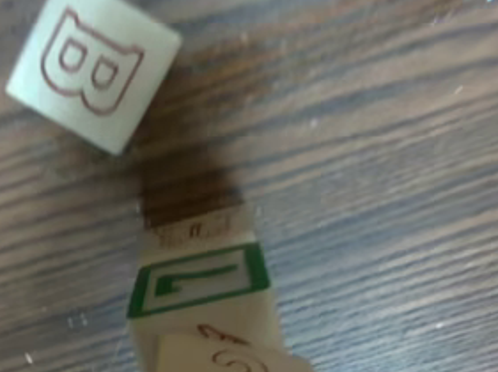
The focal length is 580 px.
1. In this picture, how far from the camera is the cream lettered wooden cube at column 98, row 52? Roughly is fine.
5 inches
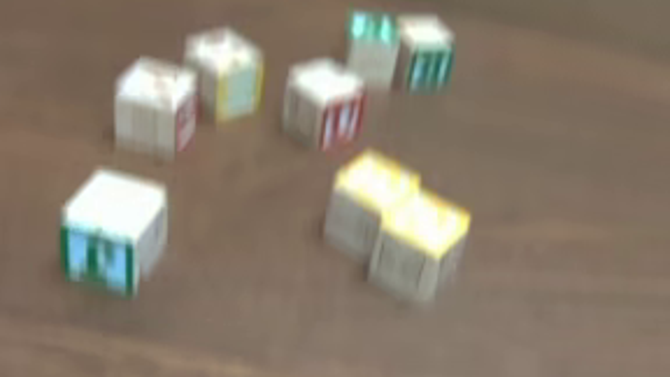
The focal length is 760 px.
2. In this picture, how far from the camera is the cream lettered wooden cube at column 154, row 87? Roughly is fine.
14 inches
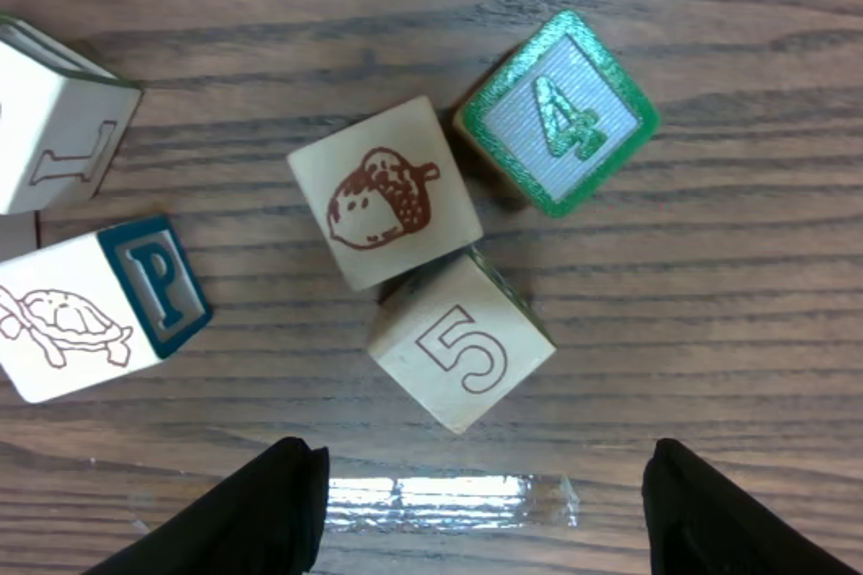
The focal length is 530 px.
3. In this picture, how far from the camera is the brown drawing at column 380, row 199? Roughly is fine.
4 inches
